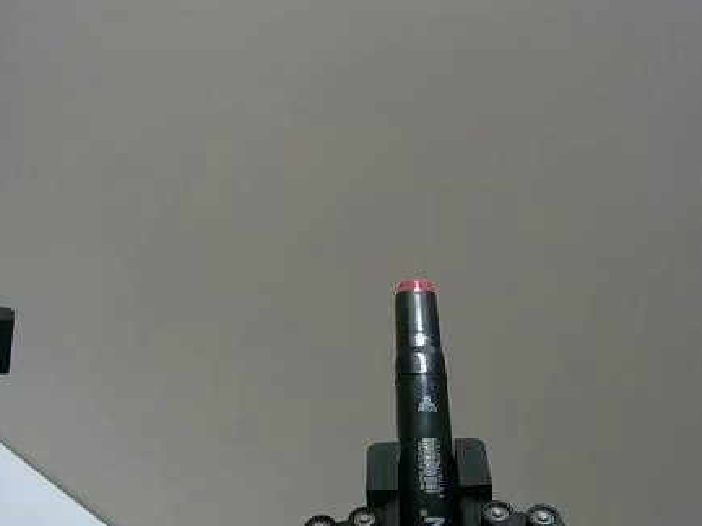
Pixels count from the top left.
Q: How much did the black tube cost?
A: Can't tell from the photo.
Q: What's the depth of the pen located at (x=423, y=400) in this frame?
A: 15.8 cm.
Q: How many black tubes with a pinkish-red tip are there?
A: There is one.
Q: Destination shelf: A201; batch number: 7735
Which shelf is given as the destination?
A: The destination shelf is A201.
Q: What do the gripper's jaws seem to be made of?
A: They seem to be made of black plastic.
